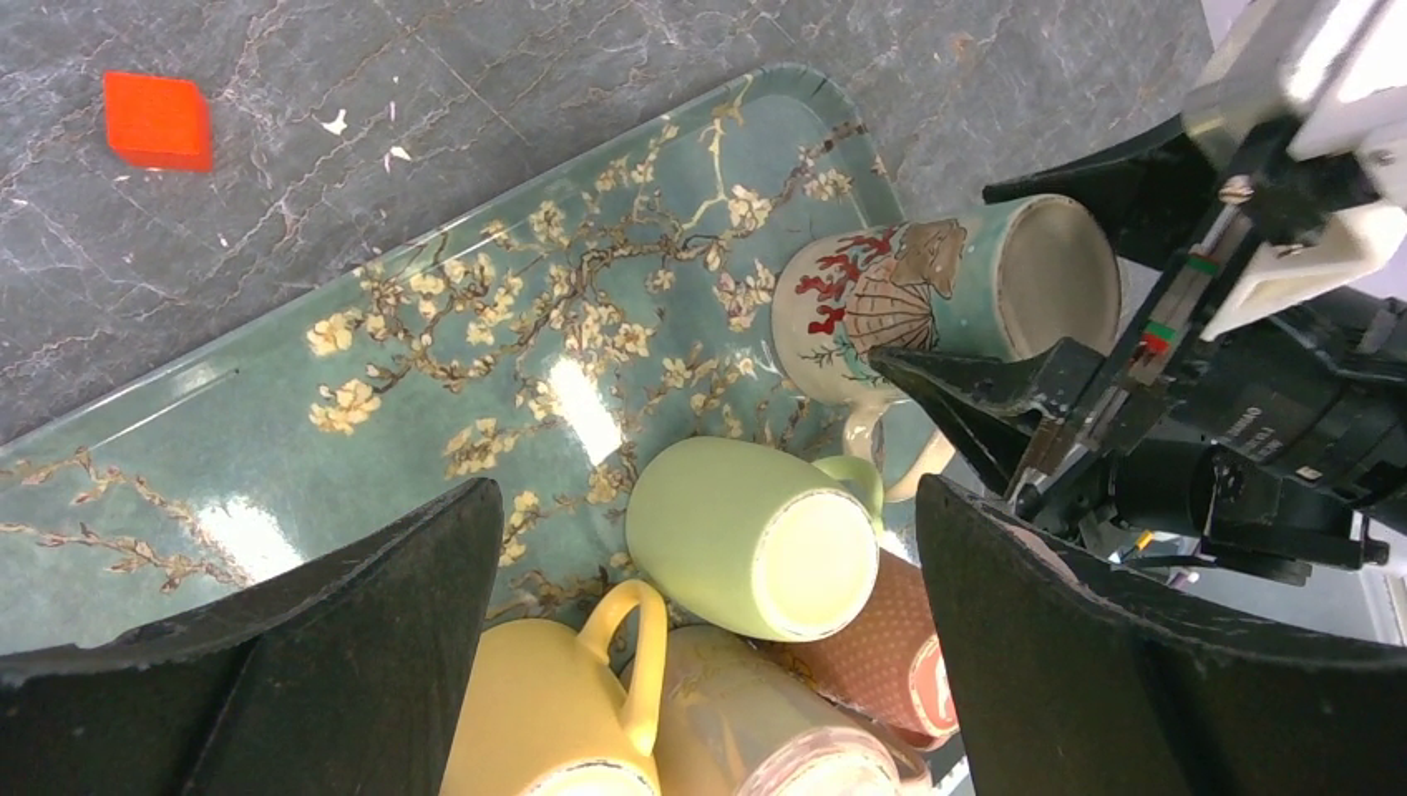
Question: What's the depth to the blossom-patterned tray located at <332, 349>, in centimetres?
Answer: Approximately 28.5 centimetres.

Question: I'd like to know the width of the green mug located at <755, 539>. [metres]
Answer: Approximately 0.073 metres.

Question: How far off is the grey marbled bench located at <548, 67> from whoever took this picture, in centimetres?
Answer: Approximately 32.4 centimetres.

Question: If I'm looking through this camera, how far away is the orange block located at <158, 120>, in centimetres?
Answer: Approximately 24.1 centimetres.

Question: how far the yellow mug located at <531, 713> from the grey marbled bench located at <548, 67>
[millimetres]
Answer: Approximately 272 millimetres.

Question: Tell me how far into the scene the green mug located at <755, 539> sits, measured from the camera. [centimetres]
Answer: Approximately 25.9 centimetres.

